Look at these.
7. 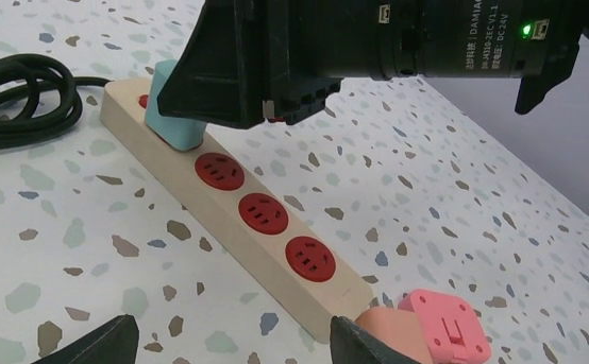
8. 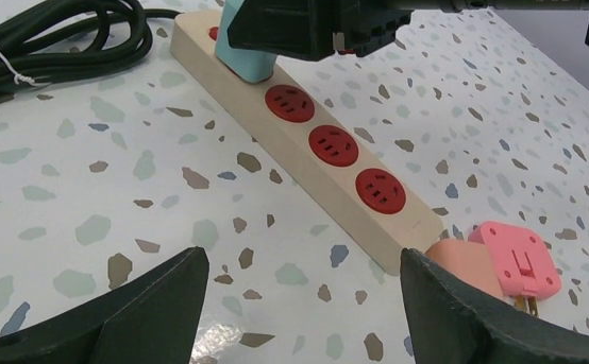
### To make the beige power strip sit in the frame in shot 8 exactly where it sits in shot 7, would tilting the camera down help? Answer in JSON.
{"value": "no"}

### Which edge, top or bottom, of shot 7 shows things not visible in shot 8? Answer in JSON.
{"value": "top"}

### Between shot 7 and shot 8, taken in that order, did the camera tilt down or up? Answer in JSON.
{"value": "down"}

